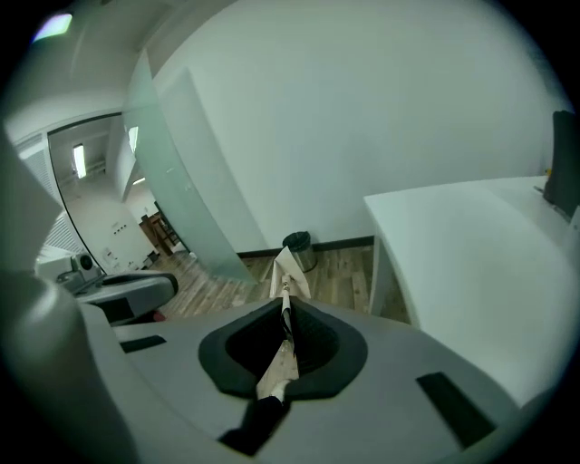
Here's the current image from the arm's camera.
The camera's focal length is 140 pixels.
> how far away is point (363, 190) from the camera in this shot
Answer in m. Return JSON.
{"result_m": 0.917}
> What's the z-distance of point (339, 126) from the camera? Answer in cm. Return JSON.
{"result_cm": 73.2}
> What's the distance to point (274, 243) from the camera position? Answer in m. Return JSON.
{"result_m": 1.437}
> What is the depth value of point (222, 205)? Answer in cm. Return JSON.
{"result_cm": 133.2}
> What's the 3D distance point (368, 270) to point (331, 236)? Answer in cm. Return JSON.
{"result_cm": 43.3}
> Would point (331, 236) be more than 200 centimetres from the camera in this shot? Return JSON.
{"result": false}
